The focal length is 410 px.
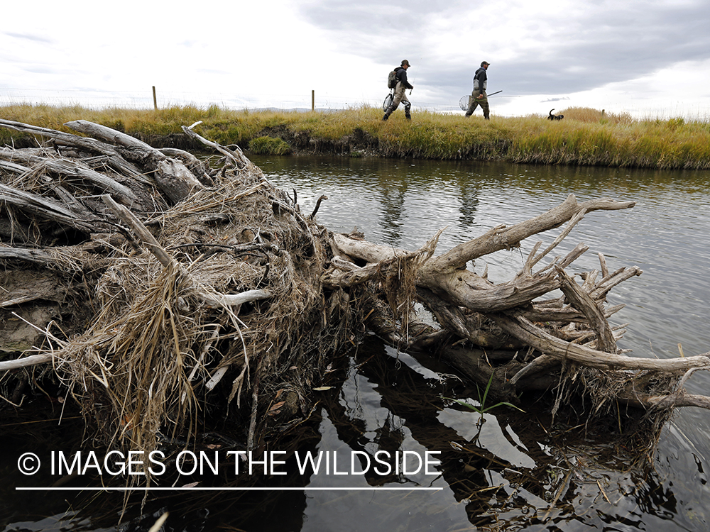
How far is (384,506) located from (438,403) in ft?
4.88

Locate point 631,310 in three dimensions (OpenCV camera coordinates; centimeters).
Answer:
(475, 76, 698)

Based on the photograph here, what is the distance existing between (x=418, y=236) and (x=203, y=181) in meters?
6.33

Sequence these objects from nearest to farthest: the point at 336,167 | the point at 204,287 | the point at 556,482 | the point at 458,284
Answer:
1. the point at 204,287
2. the point at 556,482
3. the point at 458,284
4. the point at 336,167

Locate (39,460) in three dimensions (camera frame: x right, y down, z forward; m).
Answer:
(-2.74, 1.69, 3.63)

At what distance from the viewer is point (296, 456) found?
12.5 ft

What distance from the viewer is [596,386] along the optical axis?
413 cm

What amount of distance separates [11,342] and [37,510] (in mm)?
1572

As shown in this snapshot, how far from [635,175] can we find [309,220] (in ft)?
65.0

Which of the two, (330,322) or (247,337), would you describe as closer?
(247,337)

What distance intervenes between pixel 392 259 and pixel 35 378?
12.7ft

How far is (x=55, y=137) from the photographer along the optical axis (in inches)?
199

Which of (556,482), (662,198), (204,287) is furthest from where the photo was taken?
(662,198)

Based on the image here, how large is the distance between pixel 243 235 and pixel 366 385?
2263 mm

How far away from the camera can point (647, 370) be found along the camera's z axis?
376 cm

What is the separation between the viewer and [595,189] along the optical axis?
51.9ft

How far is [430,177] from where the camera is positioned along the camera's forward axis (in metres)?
18.6

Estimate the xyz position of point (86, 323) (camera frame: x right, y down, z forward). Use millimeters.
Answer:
(-2654, 564, 4116)

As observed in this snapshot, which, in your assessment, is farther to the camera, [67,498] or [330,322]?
[330,322]

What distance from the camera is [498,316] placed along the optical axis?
430cm

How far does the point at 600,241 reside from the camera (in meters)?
10.5

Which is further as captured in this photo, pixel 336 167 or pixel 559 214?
pixel 336 167

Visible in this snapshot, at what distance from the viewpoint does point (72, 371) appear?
2.94 m
